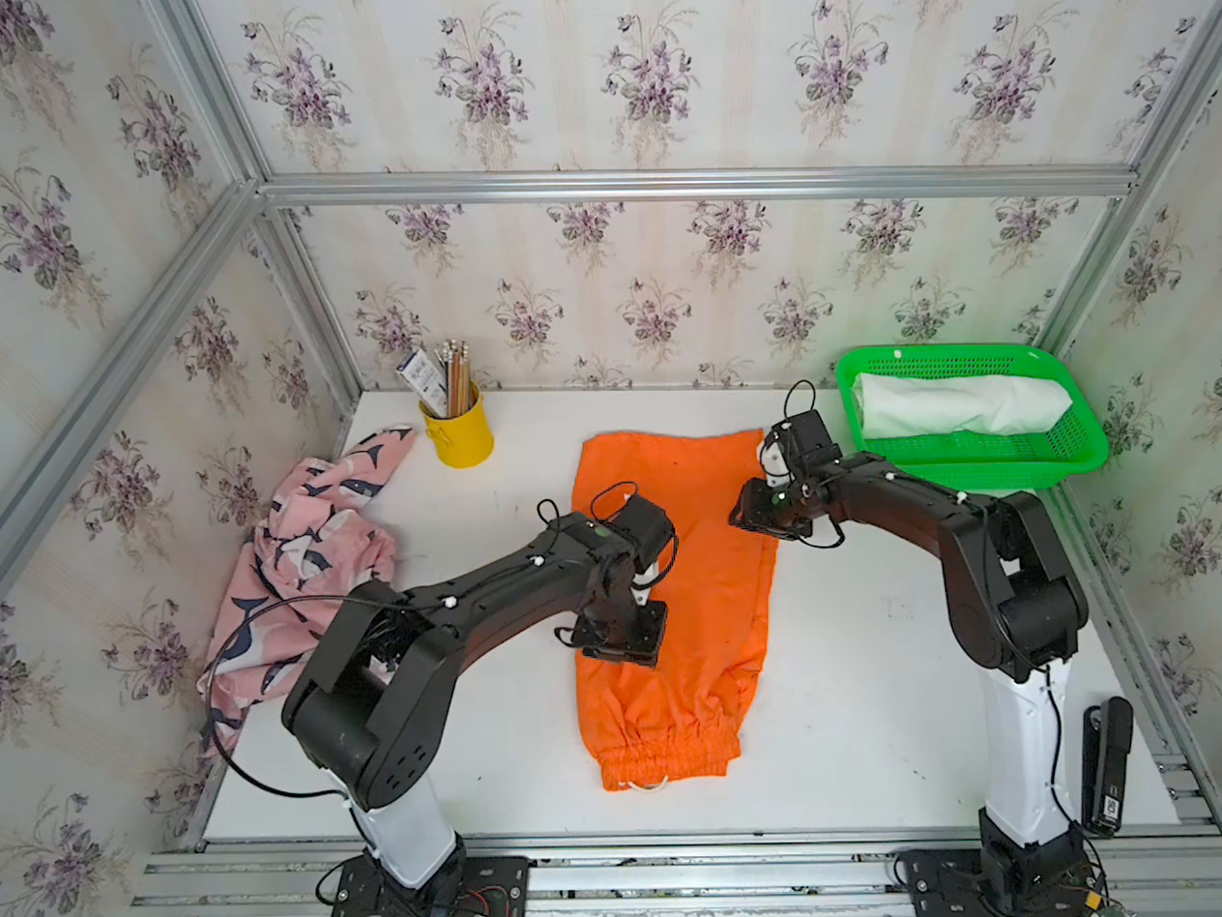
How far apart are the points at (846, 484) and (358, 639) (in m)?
0.494
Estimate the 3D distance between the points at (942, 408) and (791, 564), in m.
0.367
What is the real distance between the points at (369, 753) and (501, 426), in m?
0.780
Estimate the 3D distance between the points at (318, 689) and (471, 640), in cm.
10.4
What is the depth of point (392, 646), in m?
0.510
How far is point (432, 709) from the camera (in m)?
0.458
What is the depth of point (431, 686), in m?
0.452
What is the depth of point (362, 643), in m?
0.473
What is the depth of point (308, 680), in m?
0.479
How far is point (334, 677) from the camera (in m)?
0.473
